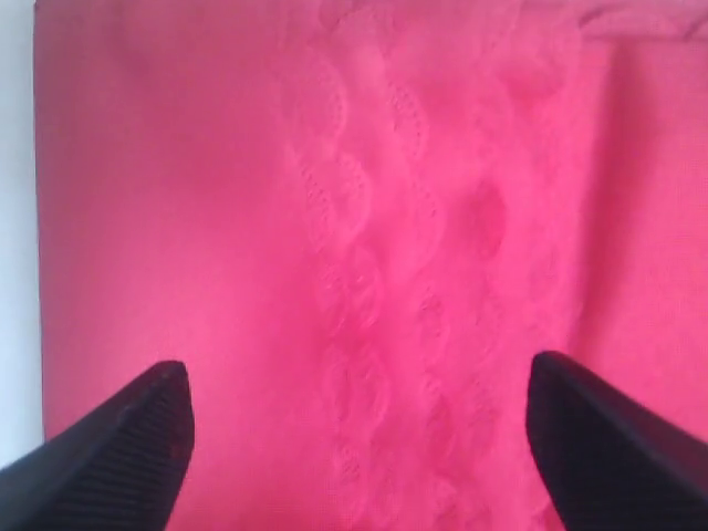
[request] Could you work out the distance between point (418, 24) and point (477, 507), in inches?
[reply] 7.2in
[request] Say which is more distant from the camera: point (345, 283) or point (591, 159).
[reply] point (345, 283)
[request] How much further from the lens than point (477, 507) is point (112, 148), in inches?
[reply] 1.9in
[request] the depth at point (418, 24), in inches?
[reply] 8.2in
